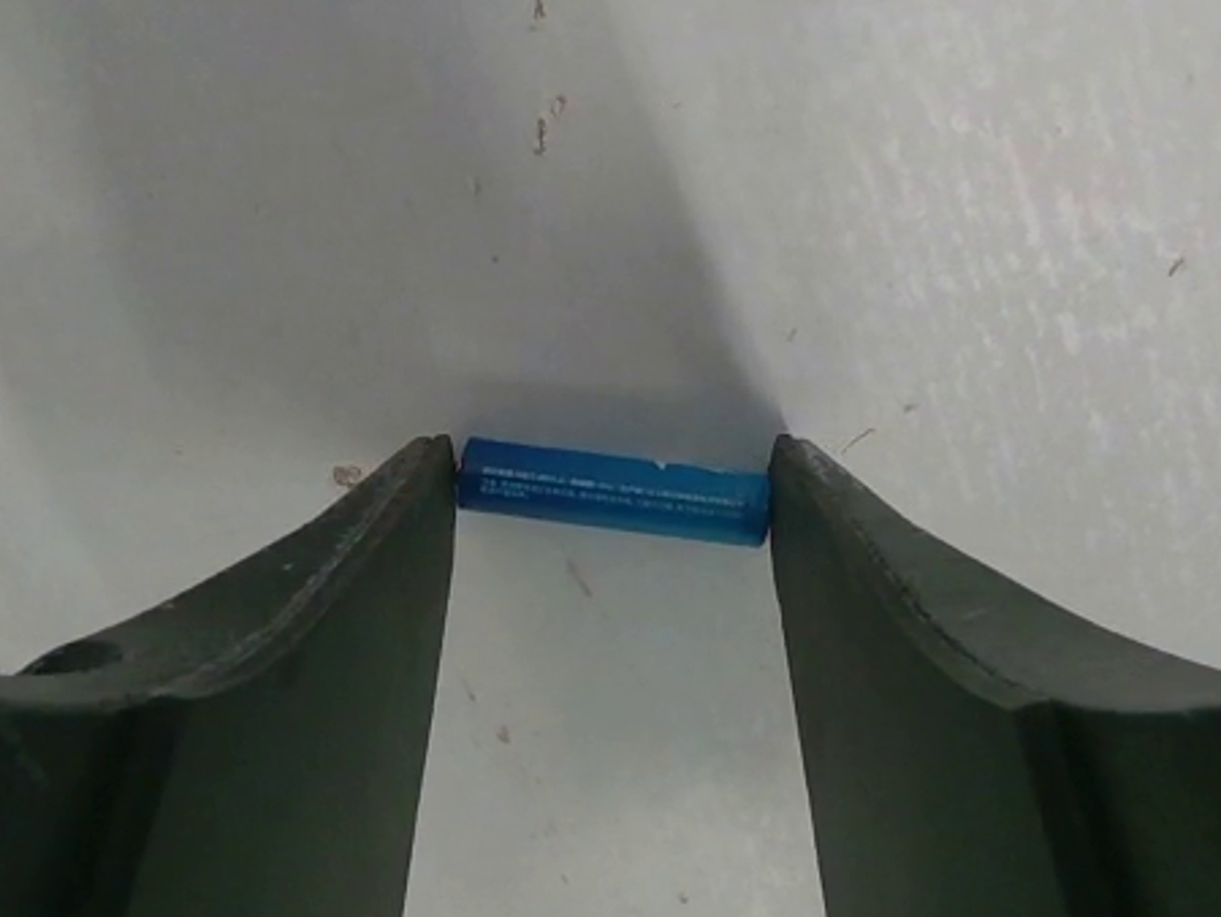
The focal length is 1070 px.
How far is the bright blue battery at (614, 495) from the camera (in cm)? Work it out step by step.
Physical span ≈ 1.0 cm
Edges: (610, 529), (619, 456)
Apparent span = √((619 − 610)² + (529 − 456)²) = 74 px
Depth = focal length × physical span / apparent span = 1070 × 1.0 / 74 = 14.5 cm
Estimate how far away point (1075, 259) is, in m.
0.15
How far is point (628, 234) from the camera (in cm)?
14.6
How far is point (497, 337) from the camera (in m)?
0.15
